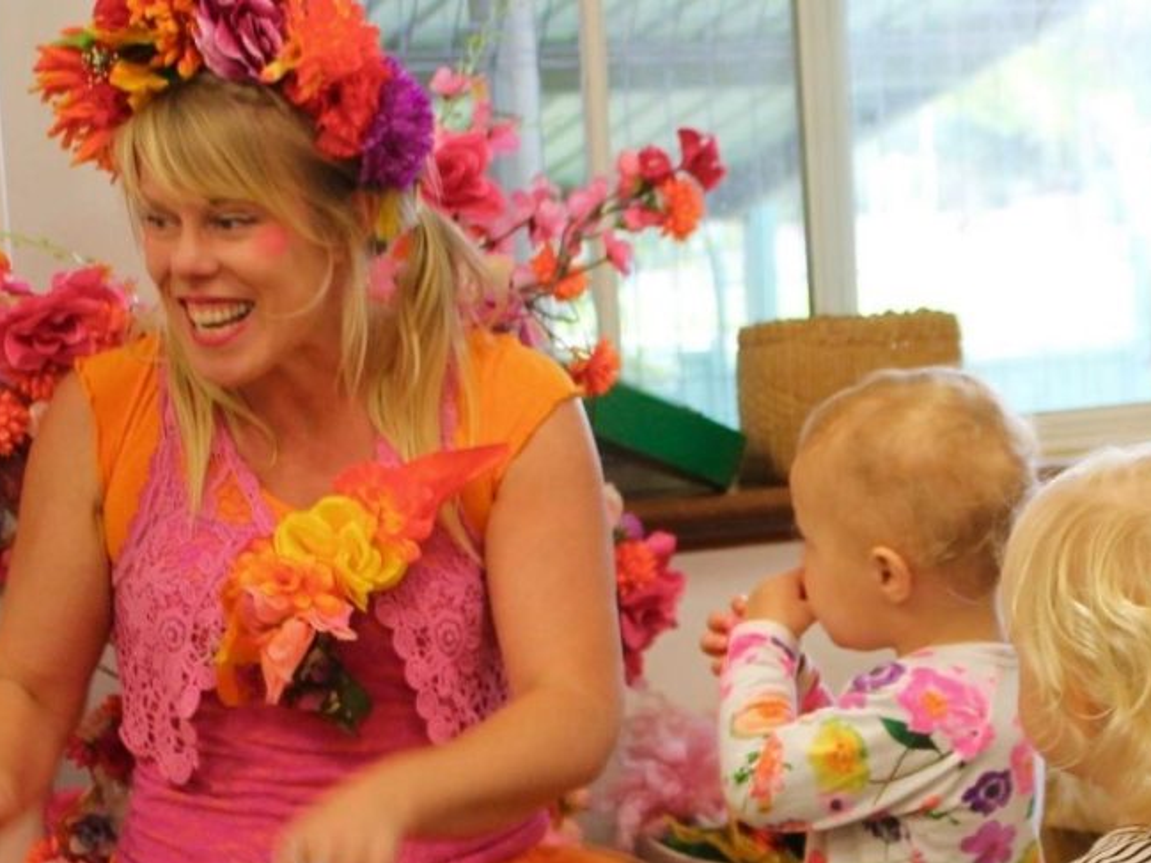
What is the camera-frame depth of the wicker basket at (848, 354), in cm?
271.1
